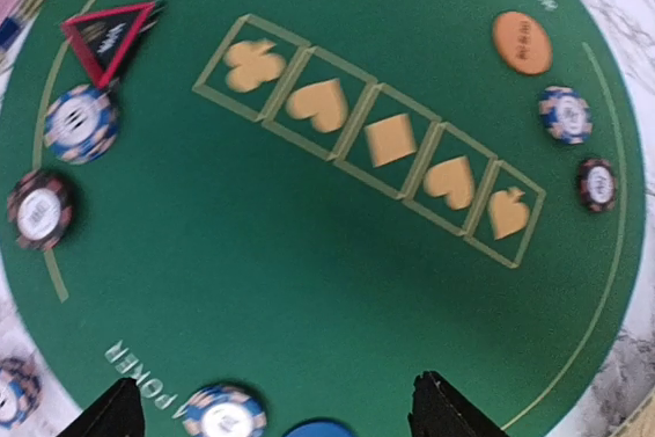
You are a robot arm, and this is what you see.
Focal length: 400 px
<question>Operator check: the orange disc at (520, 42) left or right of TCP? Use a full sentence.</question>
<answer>Aligning the TCP with the orange disc at (520, 42) requires a shift to the right.</answer>
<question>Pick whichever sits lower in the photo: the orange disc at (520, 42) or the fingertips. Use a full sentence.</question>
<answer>In the photo, the fingertips appear lower than the orange disc at (520, 42).</answer>
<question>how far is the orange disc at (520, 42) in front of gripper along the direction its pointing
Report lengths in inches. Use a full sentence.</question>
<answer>Counting only the direction the gripper points, the orange disc at (520, 42) is ahead of the jaw tips by 7.7 inches.</answer>
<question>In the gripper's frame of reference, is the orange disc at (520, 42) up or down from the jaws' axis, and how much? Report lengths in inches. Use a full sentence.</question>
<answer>Relative to where the jaws point in the wrist view, the orange disc at (520, 42) is 3.4 inches up.</answer>
